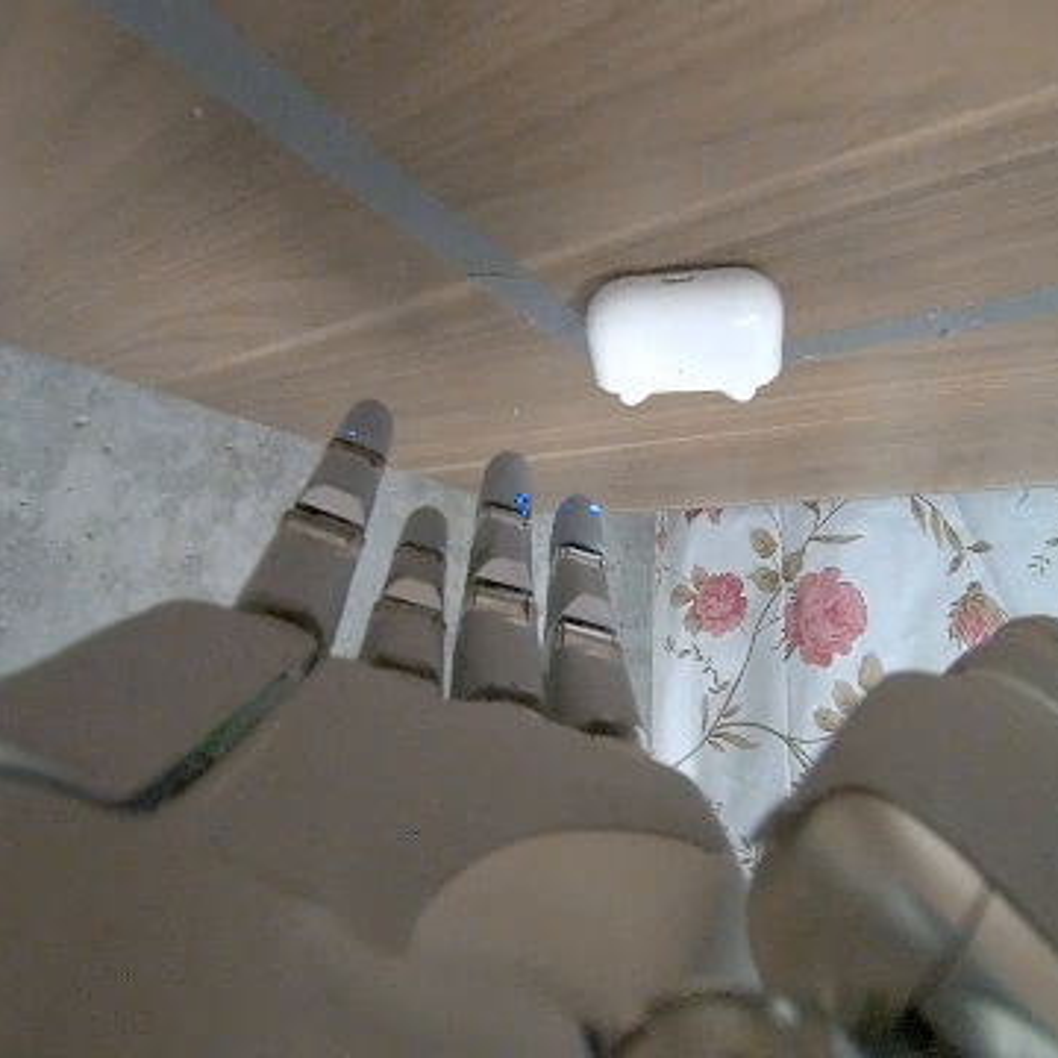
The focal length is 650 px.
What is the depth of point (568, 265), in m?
0.20
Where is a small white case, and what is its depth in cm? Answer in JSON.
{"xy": [683, 324], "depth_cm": 18.9}
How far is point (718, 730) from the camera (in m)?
0.53
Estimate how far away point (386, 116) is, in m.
0.14
